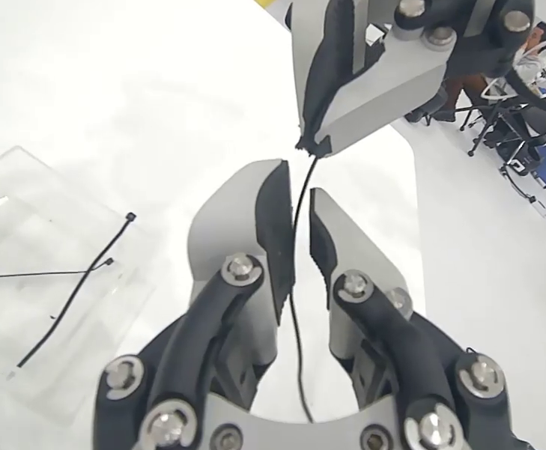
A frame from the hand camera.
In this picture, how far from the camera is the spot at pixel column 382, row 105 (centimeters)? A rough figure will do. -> 10 centimeters.
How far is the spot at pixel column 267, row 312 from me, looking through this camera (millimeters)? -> 91 millimeters.
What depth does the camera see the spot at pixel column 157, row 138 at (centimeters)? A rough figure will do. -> 32 centimeters.
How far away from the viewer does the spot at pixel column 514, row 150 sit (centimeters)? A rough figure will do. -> 365 centimeters.
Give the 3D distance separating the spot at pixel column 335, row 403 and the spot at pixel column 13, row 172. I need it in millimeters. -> 281 millimeters.
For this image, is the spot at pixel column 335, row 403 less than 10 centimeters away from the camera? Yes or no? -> No.
